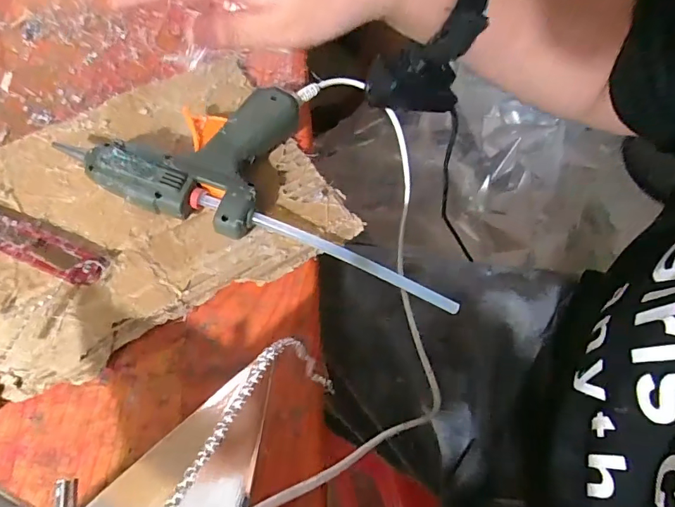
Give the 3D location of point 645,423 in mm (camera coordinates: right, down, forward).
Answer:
(141, 78, 210)

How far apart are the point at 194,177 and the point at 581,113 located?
298 mm

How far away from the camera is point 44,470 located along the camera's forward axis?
242 mm

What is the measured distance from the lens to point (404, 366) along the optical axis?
0.378 m

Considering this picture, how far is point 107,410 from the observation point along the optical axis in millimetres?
257

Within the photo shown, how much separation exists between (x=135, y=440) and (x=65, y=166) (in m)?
0.189

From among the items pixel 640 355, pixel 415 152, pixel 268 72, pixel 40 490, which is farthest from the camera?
pixel 415 152

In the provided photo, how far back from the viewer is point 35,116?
13.39 inches

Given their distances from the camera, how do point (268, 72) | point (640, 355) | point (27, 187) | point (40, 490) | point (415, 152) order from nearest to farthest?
point (640, 355) < point (40, 490) < point (27, 187) < point (268, 72) < point (415, 152)

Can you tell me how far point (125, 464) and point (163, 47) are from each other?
315 mm

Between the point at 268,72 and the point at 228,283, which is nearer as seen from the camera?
the point at 228,283

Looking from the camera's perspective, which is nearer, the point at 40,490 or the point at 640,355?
the point at 640,355

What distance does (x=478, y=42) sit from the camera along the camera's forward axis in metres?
0.323

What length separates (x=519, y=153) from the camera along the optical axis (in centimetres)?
85.1

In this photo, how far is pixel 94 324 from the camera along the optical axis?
26.7cm

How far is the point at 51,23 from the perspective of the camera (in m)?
0.382

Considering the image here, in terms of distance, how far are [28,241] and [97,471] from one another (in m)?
0.144

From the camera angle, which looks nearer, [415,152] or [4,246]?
[4,246]

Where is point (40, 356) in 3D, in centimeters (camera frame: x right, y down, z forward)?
(-16.8, 5.8, 25.9)

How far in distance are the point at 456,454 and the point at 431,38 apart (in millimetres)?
325

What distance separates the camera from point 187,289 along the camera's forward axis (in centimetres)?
28.1

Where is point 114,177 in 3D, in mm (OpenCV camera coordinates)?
(-137, -47, 283)

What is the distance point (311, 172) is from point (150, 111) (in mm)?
127
